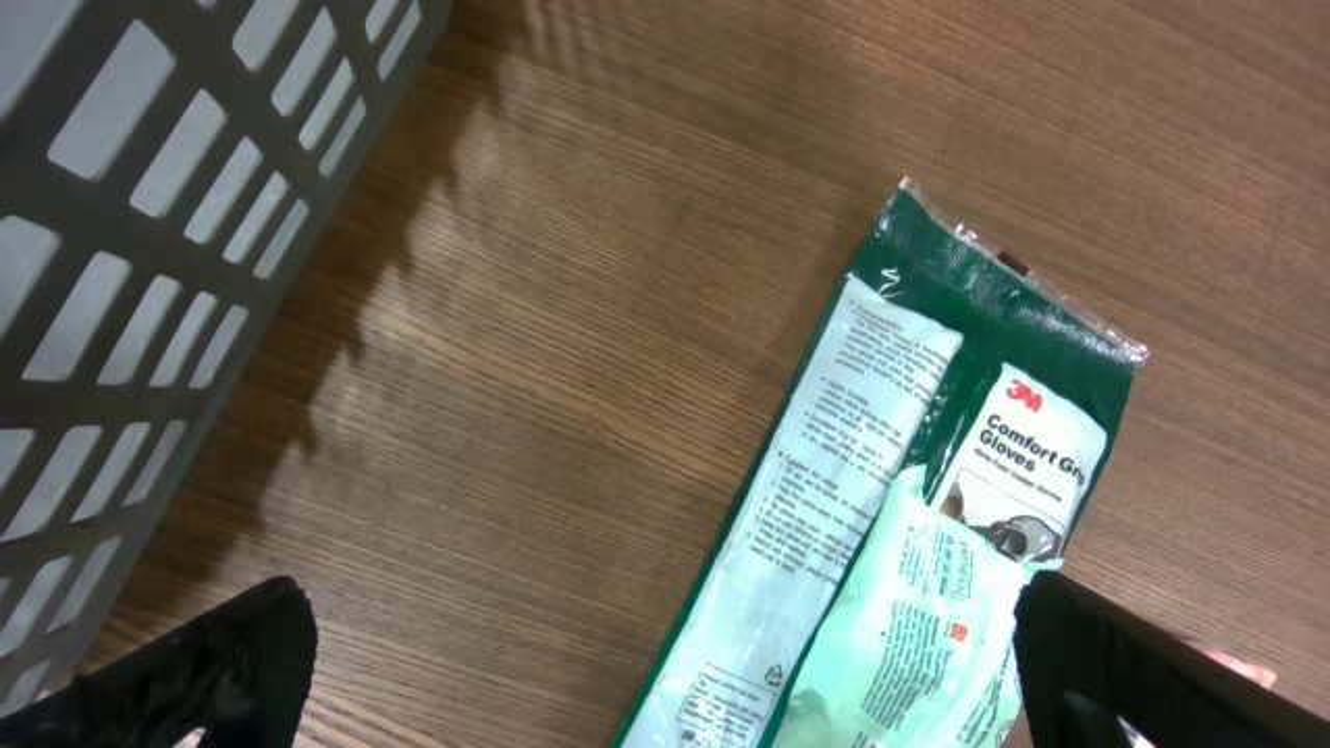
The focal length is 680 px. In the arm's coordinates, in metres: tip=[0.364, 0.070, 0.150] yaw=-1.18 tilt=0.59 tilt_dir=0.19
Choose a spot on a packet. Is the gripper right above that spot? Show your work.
Packet: pixel (917, 393)
Spot straight below the gripper: (606, 517)
Offset right in the image ≈ 0.121 m
Offset up in the image ≈ 0.049 m
Image right, in the arm's axes = (cos(yaw), sin(yaw)) = (cos(-1.18), sin(-1.18)) = (0.381, -0.925)
Image up, in the arm's axes = (-sin(yaw), cos(yaw)) = (0.925, 0.381)
Move = offset right × image right + offset up × image up = 0.121 × (0.381, -0.925) + 0.049 × (0.925, 0.381) = (0.091, -0.093) m
New position = tip + move = (0.364, 0.070) + (0.091, -0.093) = (0.455, -0.023) m
Length of the move = √(0.091² + (-0.093)²) = 0.130 m
Lined up (within 0.02 m)? 0.130 ≥ 0.02, so no
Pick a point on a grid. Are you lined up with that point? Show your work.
Grid: pixel (196, 111)
Spot straight below the gripper: (606, 517)
Offset right in the image ≈ -0.090 m
Offset up in the image ≈ 0.090 m
Image right, in the arm's axes = (cos(yaw), sin(yaw)) = (cos(-1.18), sin(-1.18)) = (0.381, -0.925)
Image up, in the arm's axes = (-sin(yaw), cos(yaw)) = (0.925, 0.381)
Move = offset right × image right + offset up × image up = -0.090 × (0.381, -0.925) + 0.090 × (0.925, 0.381) = (0.049, 0.118) m
New position = tip + move = (0.364, 0.070) + (0.049, 0.118) = (0.413, 0.188) m
Length of the move = √(0.049² + 0.118²) = 0.128 m
Lined up (within 0.02 m)? 0.128 ≥ 0.02, so no
